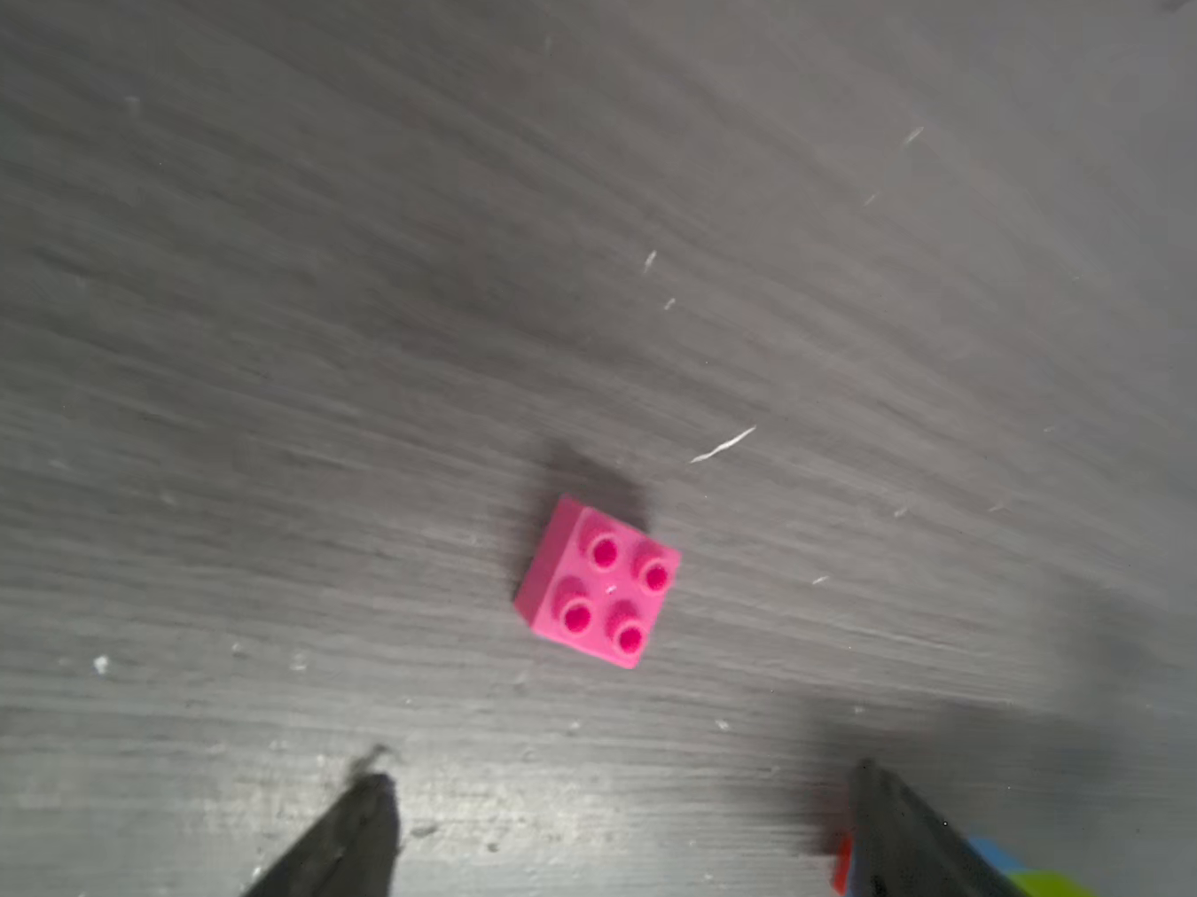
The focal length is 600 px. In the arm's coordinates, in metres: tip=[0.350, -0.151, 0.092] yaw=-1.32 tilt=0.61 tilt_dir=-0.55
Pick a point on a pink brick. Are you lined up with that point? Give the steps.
Pink brick: pixel (595, 588)
Going straight down, the gripper lands at: (494, 656)
Offset right in the image ≈ 0.021 m
Offset up in the image ≈ 0.020 m
Image right, in the arm's axes = (cos(yaw), sin(yaw)) = (cos(-1.32), sin(-1.32)) = (0.248, -0.969)
Image up, in the arm's axes = (-sin(yaw), cos(yaw)) = (0.969, 0.248)
Move = offset right × image right + offset up × image up = 0.021 × (0.248, -0.969) + 0.020 × (0.969, 0.248) = (0.025, -0.015) m
Target = tip + move = (0.350, -0.151) + (0.025, -0.015) = (0.375, -0.166) m
Length of the move = √(0.025² + (-0.015)²) = 0.029 m
Lined up (within 0.02 m)? 0.029 ≥ 0.02, so no
